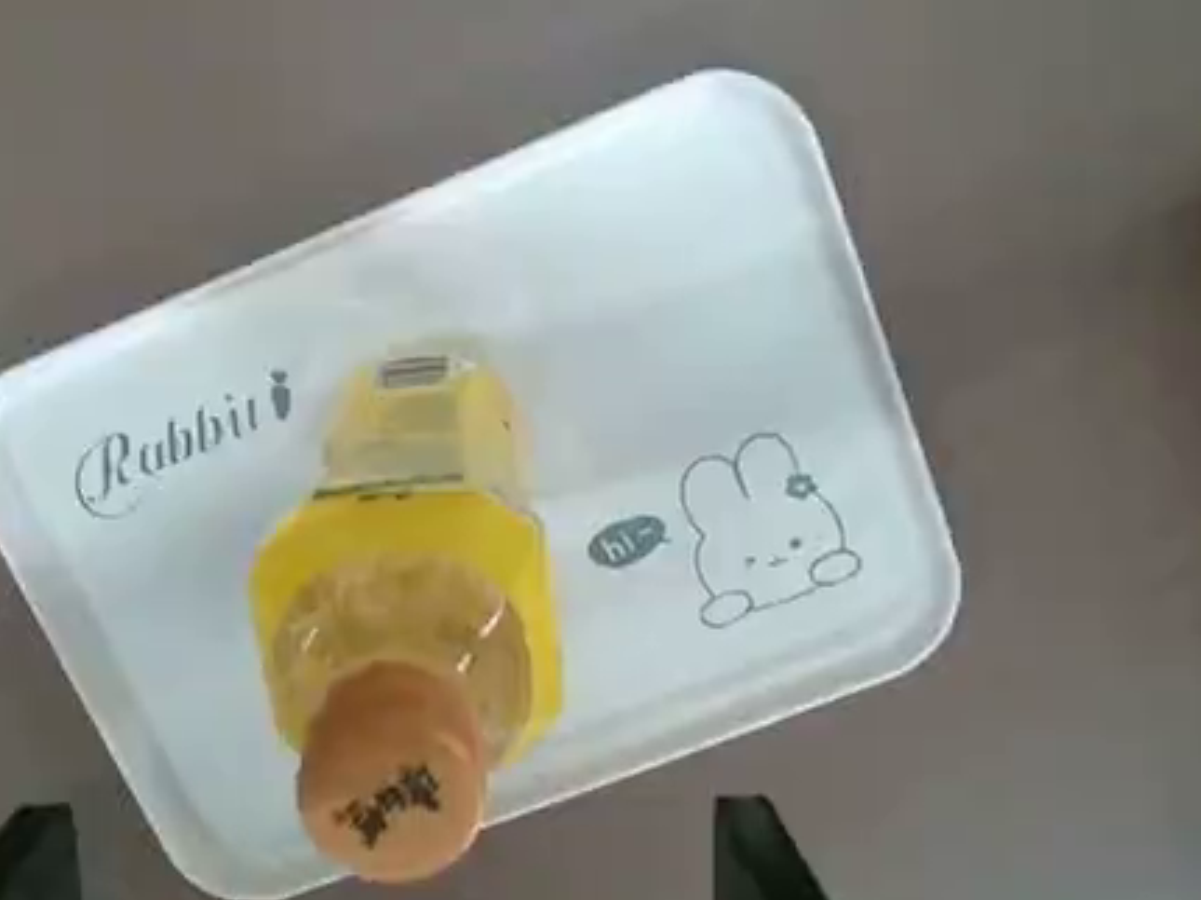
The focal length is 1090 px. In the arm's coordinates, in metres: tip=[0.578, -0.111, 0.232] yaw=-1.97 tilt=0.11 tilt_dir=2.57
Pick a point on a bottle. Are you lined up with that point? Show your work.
Bottle: pixel (400, 596)
Spot straight below the gripper: (409, 772)
Error right in the image ≈ -0.003 m
Error up in the image ≈ 0.017 m
Image right, in the arm's axes = (cos(yaw), sin(yaw)) = (cos(-1.97), sin(-1.97)) = (-0.389, -0.921)
Image up, in the arm's axes = (-sin(yaw), cos(yaw)) = (0.921, -0.389)
Move = error right × image right + error up × image up = -0.003 × (-0.389, -0.921) + 0.017 × (0.921, -0.389) = (0.017, -0.004) m
Goal = tip + move = (0.578, -0.111) + (0.017, -0.004) = (0.595, -0.115) m
Length of the move = √(0.017² + (-0.004)²) = 0.017 m
Lined up (within 0.02 m)? 0.017 < 0.02, so yes
